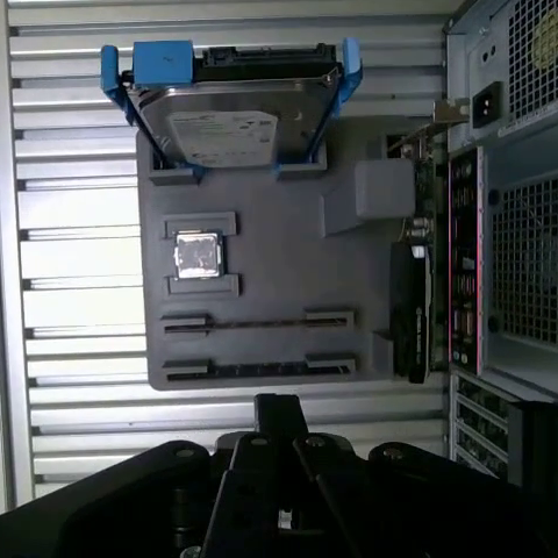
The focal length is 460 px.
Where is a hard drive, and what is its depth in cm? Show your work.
Location: (229, 107)
Edges: (119, 105), (342, 103)
Apparent size = √((342 − 119)² + (105 − 103)²) = 223 px
True size ≈ 11.2 cm
Distance from the camera = focal length × true size / apparent size = 460 × 11.2 / 223 = 23.1 cm
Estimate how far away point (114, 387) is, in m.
0.368
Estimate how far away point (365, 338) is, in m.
0.359
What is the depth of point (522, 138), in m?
0.263
